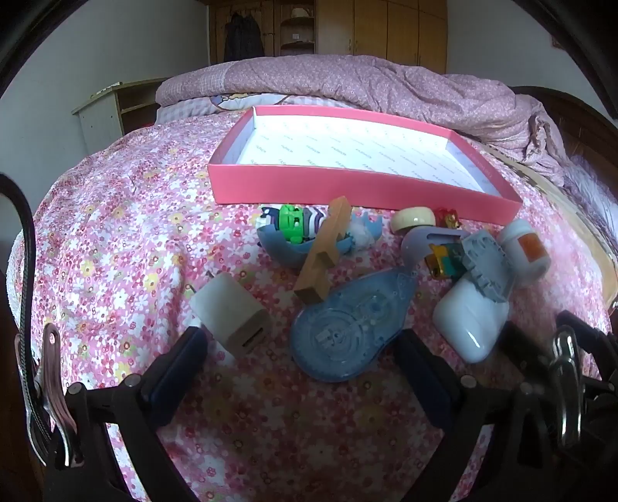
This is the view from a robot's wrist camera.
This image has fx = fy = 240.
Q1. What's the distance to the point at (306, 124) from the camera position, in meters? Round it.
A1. Approximately 0.27 meters.

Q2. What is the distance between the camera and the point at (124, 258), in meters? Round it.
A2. It's about 0.14 meters away.

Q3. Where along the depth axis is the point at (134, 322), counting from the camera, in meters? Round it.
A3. About 0.11 meters from the camera.

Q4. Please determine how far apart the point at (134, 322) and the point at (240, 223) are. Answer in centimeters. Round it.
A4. It's about 10 centimeters.

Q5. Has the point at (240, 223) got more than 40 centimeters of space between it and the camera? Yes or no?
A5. no

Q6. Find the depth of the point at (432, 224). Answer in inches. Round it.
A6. I'd say 5 inches.

